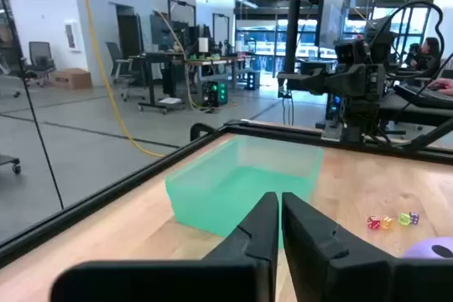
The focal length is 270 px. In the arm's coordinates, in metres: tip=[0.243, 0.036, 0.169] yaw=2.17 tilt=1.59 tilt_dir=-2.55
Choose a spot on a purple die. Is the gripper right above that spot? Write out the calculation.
Purple die: pixel (414, 216)
Going straight down, the gripper lands: below the picture
Offset right in the picture: about 0.250 m
Offset up in the picture: about 0.269 m
Picture right, in the arm's axes = (cos(yaw), sin(yaw)) = (cos(2.17), sin(2.17)) = (-0.564, 0.826)
Picture up, in the arm's axes = (-sin(yaw), cos(yaw)) = (-0.826, -0.564)
Move = offset right * picture right + offset up * picture up = 0.250 * (-0.564, 0.826) + 0.269 * (-0.826, -0.564) = (-0.363, 0.055) m
Target = tip + move = (0.243, 0.036) + (-0.363, 0.055) = (-0.120, 0.091) m
Distance to move = sqrt((-0.363)^2 + 0.055^2) = 0.367 m
Lined up (within 0.02 m)? 0.367 >= 0.02, so no
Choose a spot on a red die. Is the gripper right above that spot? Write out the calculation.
Red die: pixel (373, 221)
Going straight down, the gripper lands: below the picture
Offset right in the picture: about 0.179 m
Offset up in the picture: about 0.255 m
Picture right, in the arm's axes = (cos(yaw), sin(yaw)) = (cos(2.17), sin(2.17)) = (-0.564, 0.826)
Picture up, in the arm's axes = (-sin(yaw), cos(yaw)) = (-0.826, -0.564)
Move = offset right * picture right + offset up * picture up = 0.179 * (-0.564, 0.826) + 0.255 * (-0.826, -0.564) = (-0.312, 0.004) m
Target = tip + move = (0.243, 0.036) + (-0.312, 0.004) = (-0.069, 0.040) m
Distance to move = sqrt((-0.312)^2 + 0.004^2) = 0.312 m
Lined up (within 0.02 m)? 0.312 >= 0.02, so no
